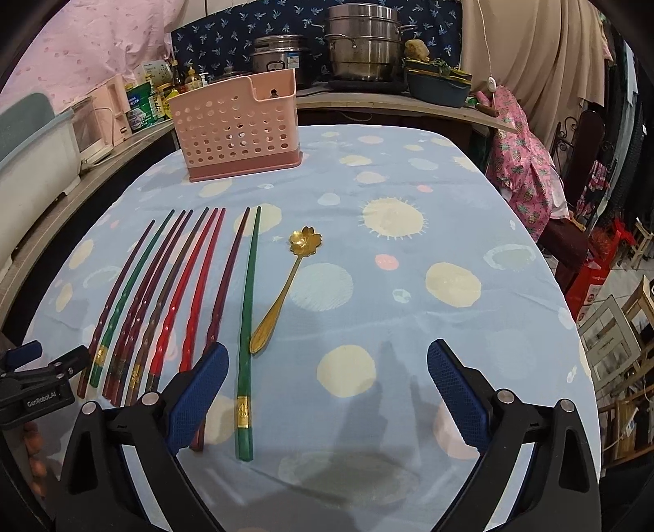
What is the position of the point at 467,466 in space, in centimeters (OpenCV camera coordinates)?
(7.8, 10.8, 9.6)

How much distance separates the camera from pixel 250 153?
317 mm

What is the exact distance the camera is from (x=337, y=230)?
23.2 centimetres

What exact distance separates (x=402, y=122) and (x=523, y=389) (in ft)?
2.69

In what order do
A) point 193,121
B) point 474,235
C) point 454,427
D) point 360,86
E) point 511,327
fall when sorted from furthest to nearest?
point 360,86
point 193,121
point 474,235
point 511,327
point 454,427

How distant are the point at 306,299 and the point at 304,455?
107 millimetres

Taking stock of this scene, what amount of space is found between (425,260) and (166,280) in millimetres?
232

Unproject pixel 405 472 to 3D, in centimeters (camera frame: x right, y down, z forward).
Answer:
(4.1, 10.5, 10.0)

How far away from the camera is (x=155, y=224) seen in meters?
0.27

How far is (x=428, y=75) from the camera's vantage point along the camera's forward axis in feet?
1.82

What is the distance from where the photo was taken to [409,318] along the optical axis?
166 mm

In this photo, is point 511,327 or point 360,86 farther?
point 360,86

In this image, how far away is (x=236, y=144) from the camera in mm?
305

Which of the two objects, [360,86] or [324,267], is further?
[360,86]

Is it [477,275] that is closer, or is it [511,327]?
[511,327]

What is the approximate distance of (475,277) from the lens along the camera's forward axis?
0.18 m

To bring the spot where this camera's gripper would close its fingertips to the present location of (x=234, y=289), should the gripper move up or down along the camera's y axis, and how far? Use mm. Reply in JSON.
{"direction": "up", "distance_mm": 25}

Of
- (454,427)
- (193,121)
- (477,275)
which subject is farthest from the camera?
(193,121)

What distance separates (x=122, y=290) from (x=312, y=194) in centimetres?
23.6

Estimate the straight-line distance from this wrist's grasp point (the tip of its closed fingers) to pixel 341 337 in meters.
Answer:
0.03

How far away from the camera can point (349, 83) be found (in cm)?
68.9

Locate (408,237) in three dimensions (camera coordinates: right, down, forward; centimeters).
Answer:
(7.2, -3.3, 22.0)

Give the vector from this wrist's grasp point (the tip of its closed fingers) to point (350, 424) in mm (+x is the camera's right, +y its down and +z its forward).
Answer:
(11, 46, -7)

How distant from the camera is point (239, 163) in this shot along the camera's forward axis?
1.072 feet

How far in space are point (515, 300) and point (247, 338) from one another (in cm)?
20.8

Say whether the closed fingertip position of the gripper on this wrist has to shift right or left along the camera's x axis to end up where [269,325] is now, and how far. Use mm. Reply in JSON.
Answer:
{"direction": "left", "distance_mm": 42}

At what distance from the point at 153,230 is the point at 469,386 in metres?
0.34
